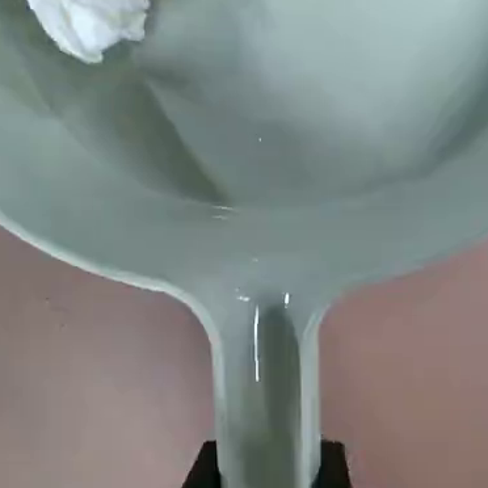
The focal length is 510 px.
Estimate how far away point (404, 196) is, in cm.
16.9
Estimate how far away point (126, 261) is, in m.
0.147
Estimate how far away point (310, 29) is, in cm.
16.8
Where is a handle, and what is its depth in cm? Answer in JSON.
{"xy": [264, 335], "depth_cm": 13.6}
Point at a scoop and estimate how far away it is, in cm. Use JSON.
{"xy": [312, 131], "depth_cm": 17.4}
